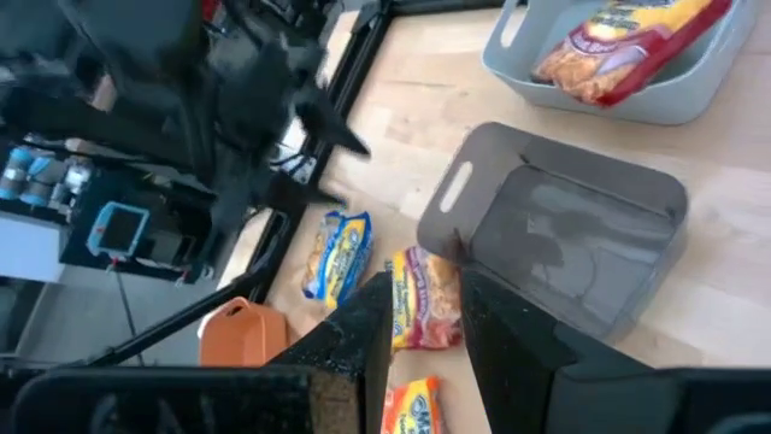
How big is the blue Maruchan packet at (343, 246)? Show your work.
Physical size ≈ 12.4 cm
Opposite edges: (324, 302), (354, 215)
Size in pixels = √((354 − 324)² + (302 − 215)²) = 92 px
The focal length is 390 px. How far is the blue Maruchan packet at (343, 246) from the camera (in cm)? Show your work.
Distance from the camera = focal length × physical size ÷ size in pixels = 390 × 12.4 ÷ 92 = 52.6 cm
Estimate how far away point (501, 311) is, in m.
0.078
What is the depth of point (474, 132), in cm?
37.5
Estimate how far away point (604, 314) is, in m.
0.330
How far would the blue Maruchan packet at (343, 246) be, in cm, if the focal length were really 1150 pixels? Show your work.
Distance from the camera = focal length × physical size ÷ size in pixels = 1150 × 12.4 ÷ 92 = 155.0 cm
